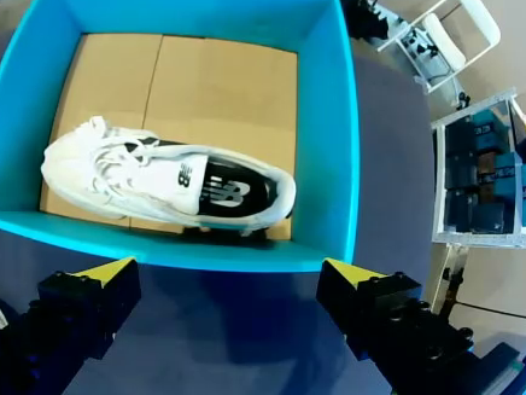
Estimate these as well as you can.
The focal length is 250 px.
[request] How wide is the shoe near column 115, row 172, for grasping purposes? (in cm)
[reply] 7.0 centimetres
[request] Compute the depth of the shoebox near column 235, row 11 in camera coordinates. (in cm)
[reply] 28.7 centimetres
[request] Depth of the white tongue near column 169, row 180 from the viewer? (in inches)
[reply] 8.6 inches
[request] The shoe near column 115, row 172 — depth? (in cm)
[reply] 22.5 centimetres
